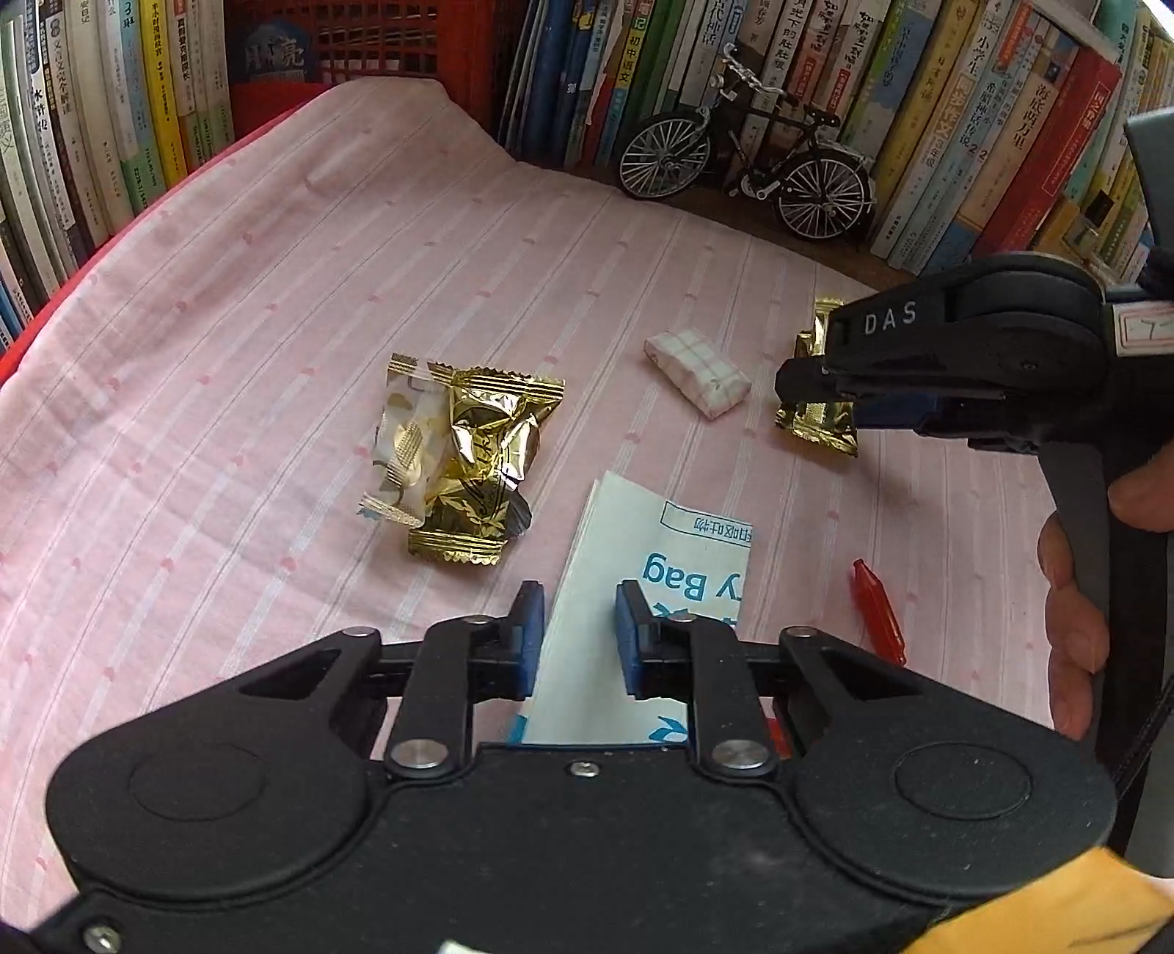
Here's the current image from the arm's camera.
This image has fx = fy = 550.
Find the red crate near 352,44 in the image. Is the white checked packet to the right or left of it? Format: JSON
Answer:
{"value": "right"}
To put the white checked packet where the pink striped cloth near 219,366 is, should it go right or left in the photo? Format: JSON
Answer:
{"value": "left"}
Measured from the red crate near 352,44, is the pink striped cloth near 219,366 up or down in the camera frame? Format: JSON
Answer:
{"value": "down"}
